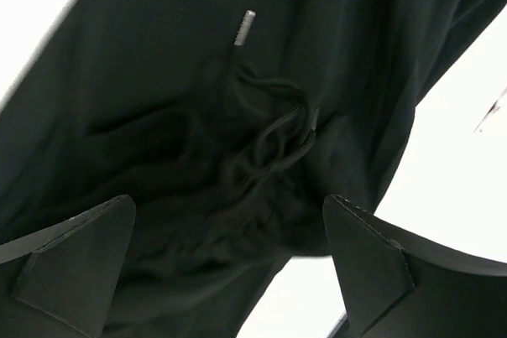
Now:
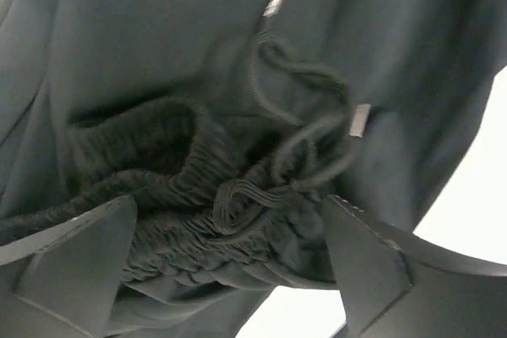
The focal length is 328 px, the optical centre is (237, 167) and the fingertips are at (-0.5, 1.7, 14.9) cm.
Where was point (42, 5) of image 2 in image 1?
[65, 49]
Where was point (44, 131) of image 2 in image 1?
[67, 141]
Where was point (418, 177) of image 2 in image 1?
[371, 166]
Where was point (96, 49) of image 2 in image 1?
[106, 79]
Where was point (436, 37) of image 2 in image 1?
[366, 59]
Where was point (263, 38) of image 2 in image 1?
[236, 62]
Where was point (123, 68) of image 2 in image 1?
[128, 92]
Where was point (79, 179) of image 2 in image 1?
[95, 176]
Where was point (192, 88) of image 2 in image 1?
[185, 102]
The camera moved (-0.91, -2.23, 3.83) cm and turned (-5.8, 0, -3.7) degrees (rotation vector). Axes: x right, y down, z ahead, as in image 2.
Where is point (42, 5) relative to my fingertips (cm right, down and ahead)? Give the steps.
Same point in image 1: (65, 49)
Lens distortion: small
Corrected for the turn = (65, 49) rotated by (5.8, 0, 3.7) degrees = (67, -2)
Shift in x = 67 - 42 = 25 px
Pixels from centre = 67 - 237 = -170 px
Depth = (focal length × move right - pixels from centre × move ahead) / shift = (328 × (-0.91) - (-170) × 3.83) / 25 = (-298.48 - (-651.1)) / 25 = 352.62 / 25 = 14.1 cm
Right of the camera ≈ -8.5 cm
Down from the camera ≈ -7.1 cm
Offset = (right, down, depth) - fingertips = (-8.5, -7.1, 14.1) - (-0.5, 1.7, 14.9) = (-8.0, -8.8, -0.8) cm
Between the fingers? no
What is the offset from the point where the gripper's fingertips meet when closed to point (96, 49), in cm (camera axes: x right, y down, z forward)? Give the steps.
Same point in image 1: (106, 79)
Lens distortion: small
Corrected for the turn = (106, 79) rotated by (5.8, 0, 3.7) degrees = (109, 34)
Shift in y = 34 - 49 = -15 px
Pixels from centre = 34 - 167 = -133 px
Depth = (focal length × move down - pixels from centre × move ahead) / shift = (328 × (-2.23) - (-133) × 3.83) / (-15) = (-731.44 - (-509.39)) / (-15) = -222.05 / (-15) = 14.8 cm
Right of the camera = (x - centre x) × depth / focal length = (96 - 237) × 14.8 / 328 = -6.4 cm
Down from the camera = (y - centre y) × depth / focal length = (49 - 167) × 14.8 / 328 = -5.3 cm
Offset = (right, down, depth) - fingertips = (-6.4, -5.3, 14.8) - (-0.5, 1.7, 14.9) = (-5.9, -7.0, -0.1) cm
Between the fingers? no
